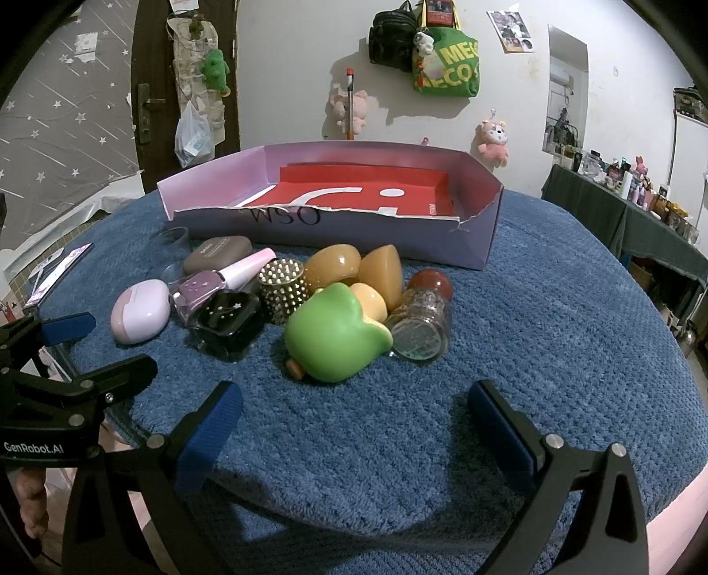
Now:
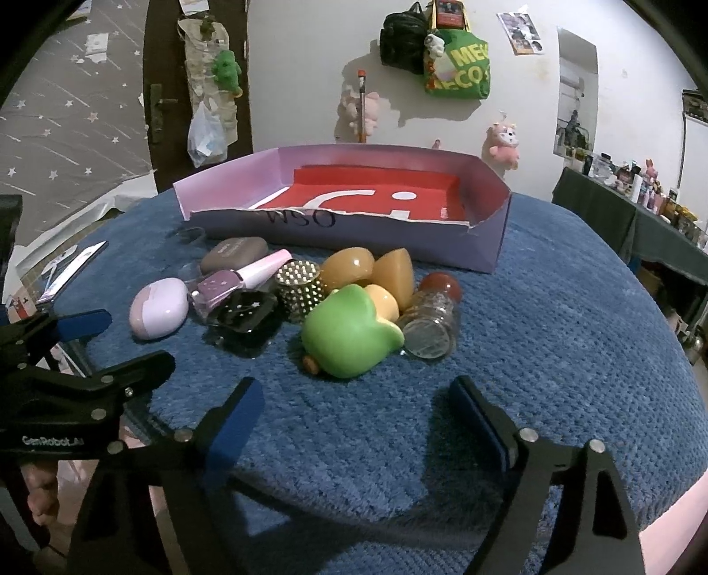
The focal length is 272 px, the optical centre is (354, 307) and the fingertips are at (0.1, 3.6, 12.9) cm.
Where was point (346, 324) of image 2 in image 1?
[332, 325]
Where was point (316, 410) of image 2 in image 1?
[301, 417]
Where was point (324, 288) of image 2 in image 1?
[308, 287]
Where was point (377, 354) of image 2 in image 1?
[364, 356]
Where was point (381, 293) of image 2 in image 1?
[368, 292]
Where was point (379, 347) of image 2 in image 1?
[367, 349]
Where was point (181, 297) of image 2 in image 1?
[163, 299]
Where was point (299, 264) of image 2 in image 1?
[282, 263]
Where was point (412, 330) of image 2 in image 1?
[401, 330]
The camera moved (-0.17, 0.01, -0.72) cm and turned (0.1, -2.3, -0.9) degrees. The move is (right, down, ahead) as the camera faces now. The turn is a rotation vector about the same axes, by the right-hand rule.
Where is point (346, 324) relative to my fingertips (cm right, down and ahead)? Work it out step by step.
Same point in image 1: (332, 325)
Lens distortion: small
Without the rotation = (332, 325) rotated by (-0.1, 2.3, 0.9) degrees = (343, 325)
Shift in x = 343 - 346 = -3 px, too small to triangulate
Depth by eye ~ 11.8 cm
Right of the camera = (x - centre x) * depth / focal length = (346 - 354) * 11.8 / 272 = -0.3 cm
Down from the camera = (y - centre y) * depth / focal length = (324 - 307) * 11.8 / 272 = 0.7 cm
Offset = (right, down, depth) - fingertips = (-0.3, 0.7, 11.8) - (0.1, 3.6, 12.9) = (-0.4, -2.9, -1.1) cm
Is that point where the fingertips would close? no
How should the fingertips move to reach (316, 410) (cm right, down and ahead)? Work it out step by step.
Same point in image 1: (301, 417)
Lens distortion: small
Without the rotation = (301, 417) rotated by (-0.1, 2.3, 0.9) degrees = (311, 416)
Shift in y = 416 - 410 = 6 px, too small to triangulate
Depth by eye ~ 11.5 cm
Right of the camera ~ -1.7 cm
Down from the camera ~ 4.6 cm
Offset = (right, down, depth) - fingertips = (-1.7, 4.6, 11.5) - (0.1, 3.6, 12.9) = (-1.8, 1.0, -1.4) cm
Is that point where the fingertips would close? yes
